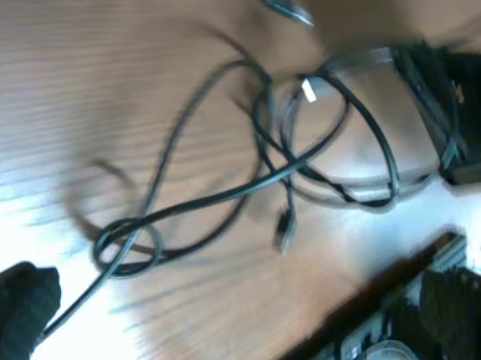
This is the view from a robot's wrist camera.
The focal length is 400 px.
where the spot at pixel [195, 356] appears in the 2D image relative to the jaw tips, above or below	below
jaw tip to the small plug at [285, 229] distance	27.8 cm
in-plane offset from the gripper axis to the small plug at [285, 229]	right 3.6 cm / down 15.6 cm
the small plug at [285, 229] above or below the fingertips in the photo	above
